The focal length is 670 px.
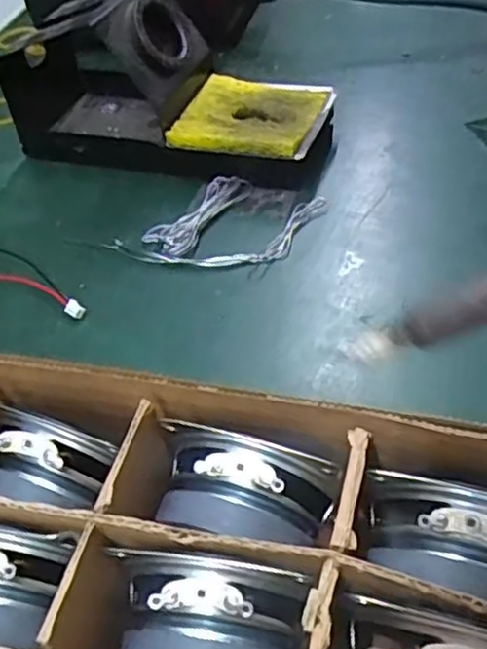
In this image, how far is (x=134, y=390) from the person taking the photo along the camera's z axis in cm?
17.9

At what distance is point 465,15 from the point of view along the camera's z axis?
1.322 ft

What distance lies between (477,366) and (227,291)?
0.340 ft

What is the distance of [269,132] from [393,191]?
0.217 ft

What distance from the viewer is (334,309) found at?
27.1 cm

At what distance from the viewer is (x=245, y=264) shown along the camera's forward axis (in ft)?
0.953

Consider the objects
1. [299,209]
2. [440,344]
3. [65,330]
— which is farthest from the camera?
[299,209]

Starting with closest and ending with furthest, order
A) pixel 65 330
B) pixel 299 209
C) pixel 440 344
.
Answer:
pixel 440 344 → pixel 65 330 → pixel 299 209

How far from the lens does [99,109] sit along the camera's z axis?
1.300ft

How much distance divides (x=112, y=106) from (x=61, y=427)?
266 mm

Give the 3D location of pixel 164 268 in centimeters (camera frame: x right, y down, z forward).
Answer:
(-3.4, -2.4, 29.1)

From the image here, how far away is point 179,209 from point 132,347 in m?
0.085

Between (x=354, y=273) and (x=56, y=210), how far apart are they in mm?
153

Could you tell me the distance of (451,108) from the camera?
36.1cm

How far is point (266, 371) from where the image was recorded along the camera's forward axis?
258mm

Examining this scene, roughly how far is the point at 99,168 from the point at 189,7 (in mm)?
159

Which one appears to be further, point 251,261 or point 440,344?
point 251,261

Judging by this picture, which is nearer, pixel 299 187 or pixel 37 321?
pixel 37 321

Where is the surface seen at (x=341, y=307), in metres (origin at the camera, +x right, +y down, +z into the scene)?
(0.040, -0.007, 0.271)

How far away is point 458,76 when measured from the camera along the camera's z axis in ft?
1.272

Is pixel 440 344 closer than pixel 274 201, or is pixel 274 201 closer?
pixel 440 344

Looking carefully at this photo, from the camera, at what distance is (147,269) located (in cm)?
29.2

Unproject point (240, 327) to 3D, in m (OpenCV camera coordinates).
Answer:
(-0.001, 0.001, 0.270)
